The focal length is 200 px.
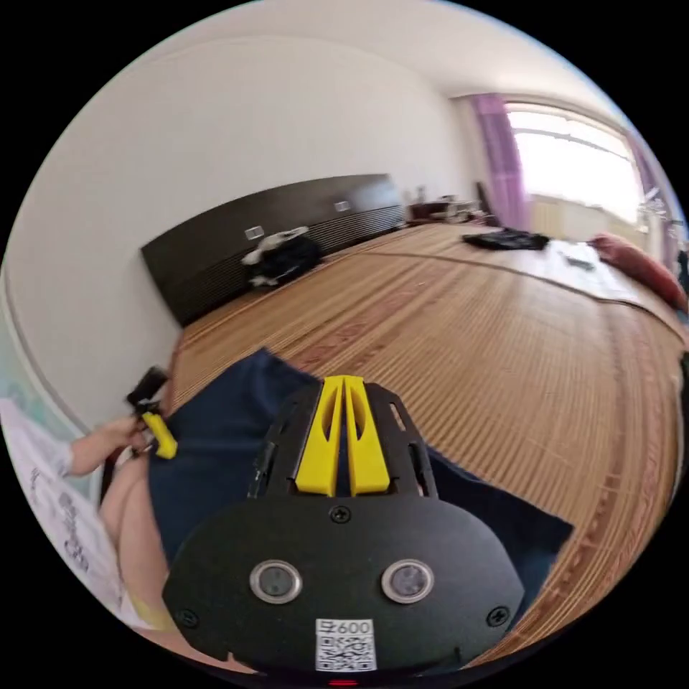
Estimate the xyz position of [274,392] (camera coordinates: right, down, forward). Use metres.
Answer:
(-0.143, 0.079, 0.393)

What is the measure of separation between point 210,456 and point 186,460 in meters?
0.074

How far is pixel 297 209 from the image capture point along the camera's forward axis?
1.325 meters

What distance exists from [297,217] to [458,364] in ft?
5.223

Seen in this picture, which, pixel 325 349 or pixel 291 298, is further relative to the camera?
pixel 291 298

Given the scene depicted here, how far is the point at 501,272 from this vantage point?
54.5 centimetres

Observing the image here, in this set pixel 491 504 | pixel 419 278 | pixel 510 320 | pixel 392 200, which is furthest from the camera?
pixel 392 200

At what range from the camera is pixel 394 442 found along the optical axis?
72 mm

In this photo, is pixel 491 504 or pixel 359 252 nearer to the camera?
pixel 491 504

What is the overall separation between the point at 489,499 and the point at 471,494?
24mm

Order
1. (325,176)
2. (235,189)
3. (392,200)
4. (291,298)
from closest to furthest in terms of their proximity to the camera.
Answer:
(291,298), (235,189), (325,176), (392,200)

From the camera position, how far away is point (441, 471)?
0.205 m

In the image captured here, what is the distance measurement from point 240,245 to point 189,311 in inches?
23.08

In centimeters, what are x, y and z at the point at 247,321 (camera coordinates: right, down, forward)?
(-40.4, -13.5, 77.7)

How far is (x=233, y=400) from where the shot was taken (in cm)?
40.9

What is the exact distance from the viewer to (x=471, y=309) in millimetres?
435

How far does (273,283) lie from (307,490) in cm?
109.0

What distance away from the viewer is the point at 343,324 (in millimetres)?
543

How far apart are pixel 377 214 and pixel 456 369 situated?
200.0 cm

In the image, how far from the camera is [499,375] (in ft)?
0.920

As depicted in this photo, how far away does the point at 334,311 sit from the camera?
0.619 m

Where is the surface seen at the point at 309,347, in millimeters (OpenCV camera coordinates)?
(-87, -15, 501)

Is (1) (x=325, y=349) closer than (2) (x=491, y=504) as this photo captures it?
No
